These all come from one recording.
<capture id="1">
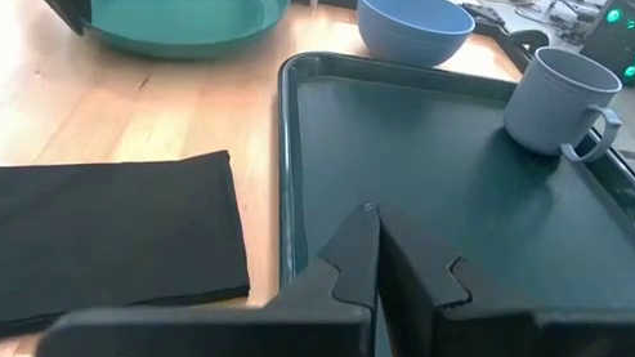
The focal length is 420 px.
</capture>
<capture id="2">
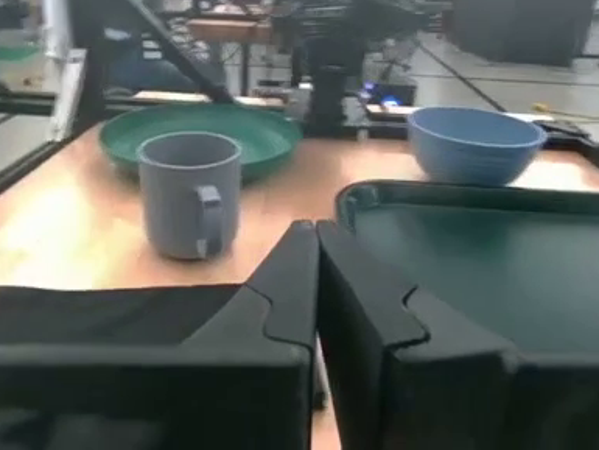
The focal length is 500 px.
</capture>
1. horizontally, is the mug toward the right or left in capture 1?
Right
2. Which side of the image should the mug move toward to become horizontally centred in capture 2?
Right
